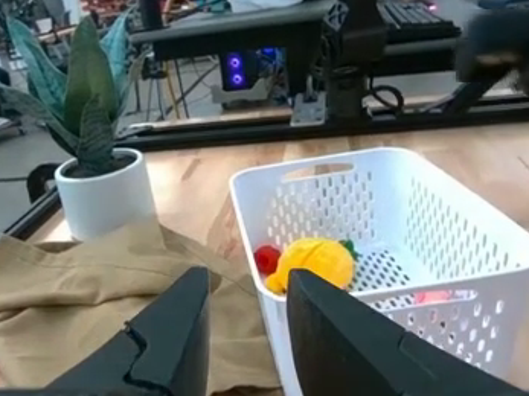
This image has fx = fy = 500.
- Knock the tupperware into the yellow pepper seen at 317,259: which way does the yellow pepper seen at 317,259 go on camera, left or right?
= left
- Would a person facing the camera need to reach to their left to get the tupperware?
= yes
